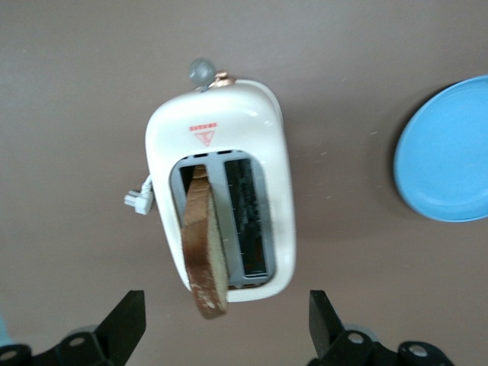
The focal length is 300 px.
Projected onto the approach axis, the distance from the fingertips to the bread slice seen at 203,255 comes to 5.4 centimetres.
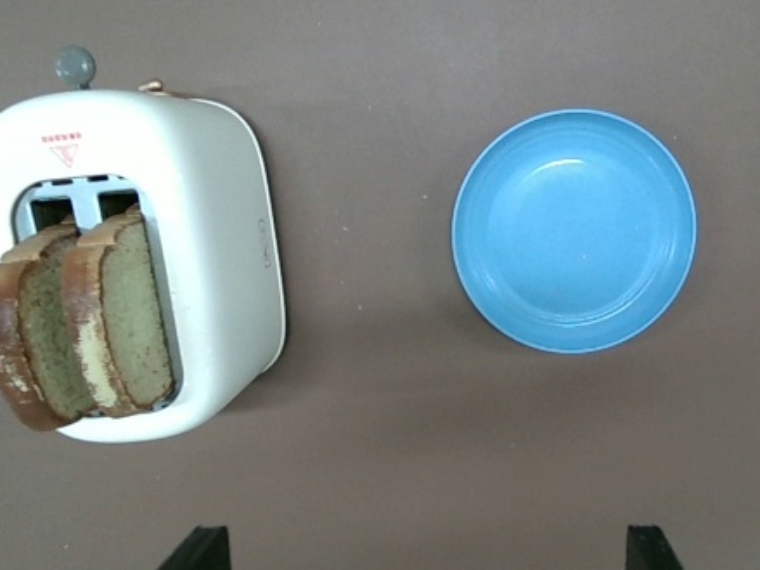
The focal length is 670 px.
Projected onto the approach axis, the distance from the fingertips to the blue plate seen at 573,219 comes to 40.7 centimetres.
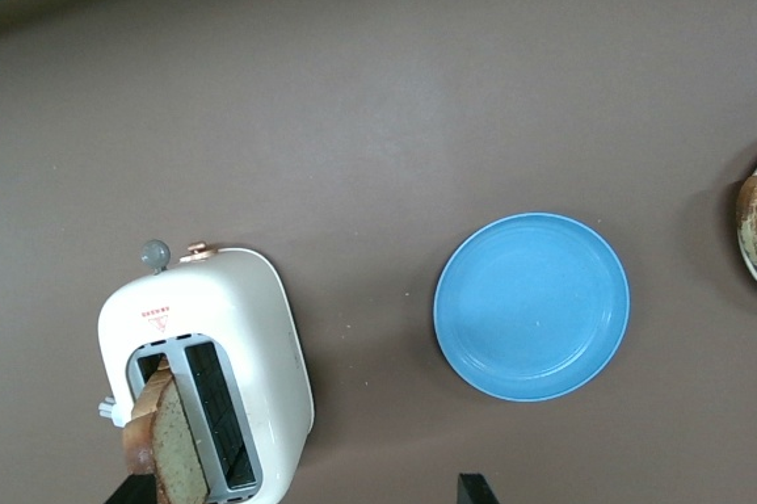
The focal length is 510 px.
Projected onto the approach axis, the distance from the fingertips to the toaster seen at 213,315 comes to 23.9 centimetres.
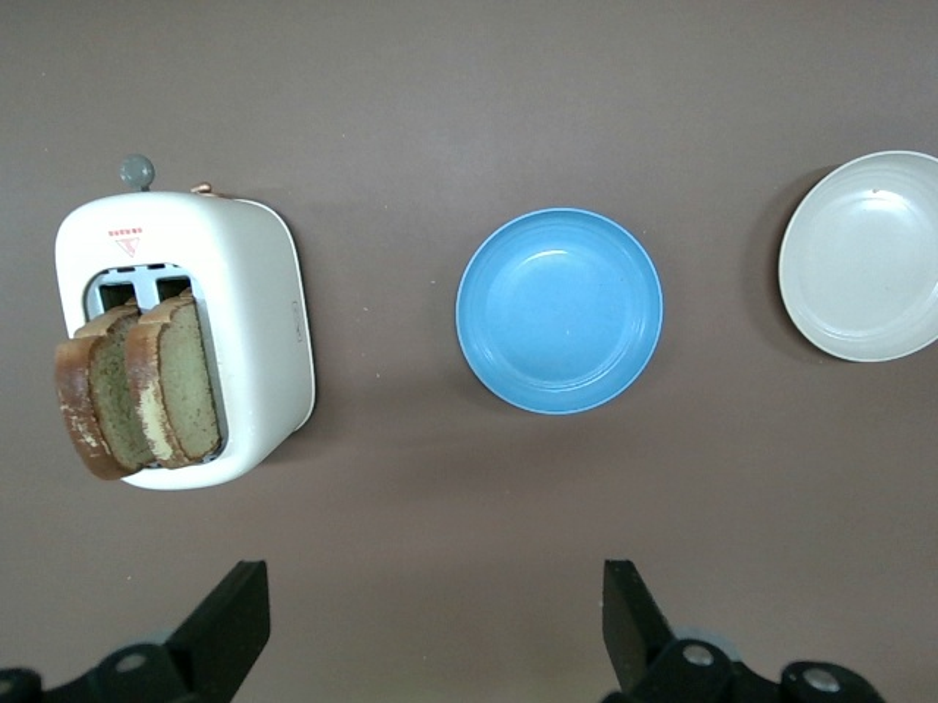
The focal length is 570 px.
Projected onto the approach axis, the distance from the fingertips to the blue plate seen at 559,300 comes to 40.7 centimetres.
